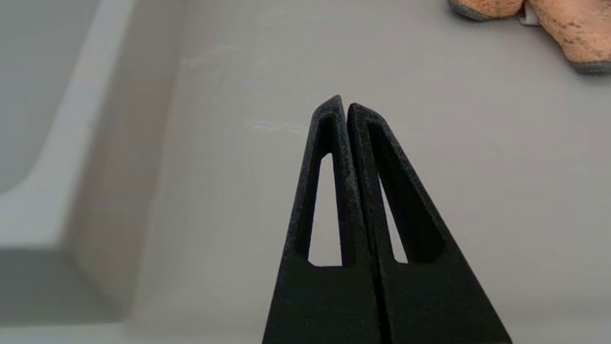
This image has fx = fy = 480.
measured depth of the counter near (432, 164) (cm): 21.7
farthest of the spot at pixel (242, 86) and the spot at pixel (146, 102): spot at pixel (242, 86)
the spot at pixel (489, 140) depth beyond the spot at pixel (99, 266) (cm): 6.5
the spot at pixel (17, 339) distance from viewpoint (cm): 17.7
camera depth of the spot at pixel (525, 26) (cm): 26.6
the spot at pixel (99, 266) → the counter near (432, 164) length (cm): 14.2
the spot at pixel (248, 217) camera distance (cm): 20.3
